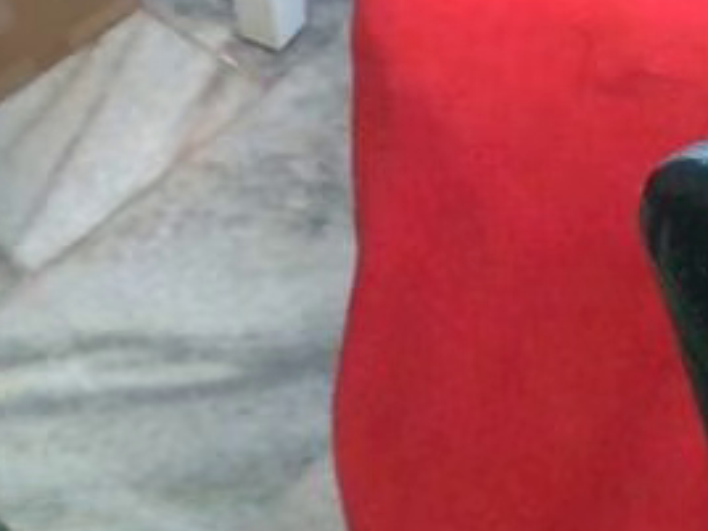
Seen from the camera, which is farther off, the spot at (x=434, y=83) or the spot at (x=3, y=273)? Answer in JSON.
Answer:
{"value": "spot at (x=3, y=273)"}
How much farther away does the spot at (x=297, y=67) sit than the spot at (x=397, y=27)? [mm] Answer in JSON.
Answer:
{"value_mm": 650}
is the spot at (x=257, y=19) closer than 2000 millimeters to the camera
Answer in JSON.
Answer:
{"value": true}
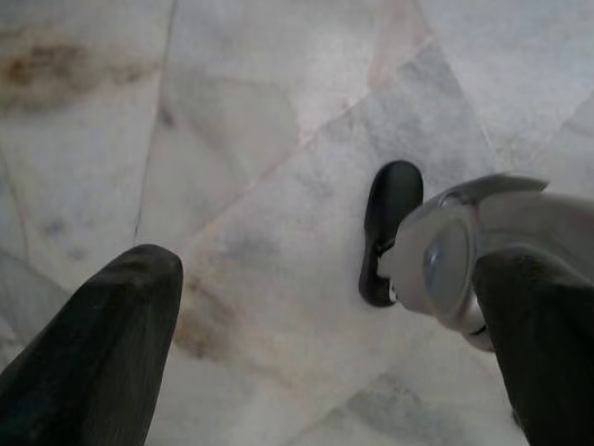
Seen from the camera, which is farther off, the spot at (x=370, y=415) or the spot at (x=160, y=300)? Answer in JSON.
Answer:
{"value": "spot at (x=370, y=415)"}
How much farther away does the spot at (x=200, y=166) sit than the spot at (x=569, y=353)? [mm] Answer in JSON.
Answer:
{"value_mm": 542}
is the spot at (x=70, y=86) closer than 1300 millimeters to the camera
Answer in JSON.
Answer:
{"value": true}
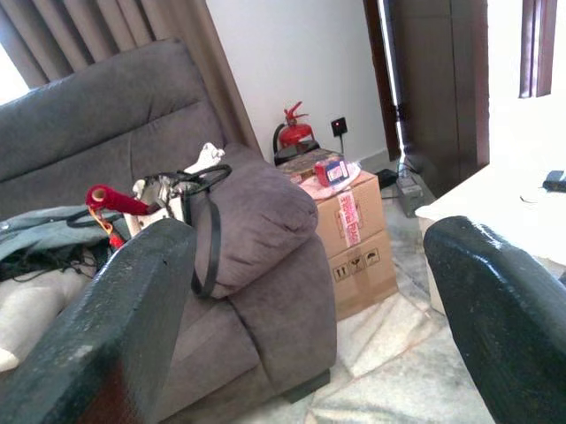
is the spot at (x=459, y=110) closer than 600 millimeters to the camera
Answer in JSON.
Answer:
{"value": false}
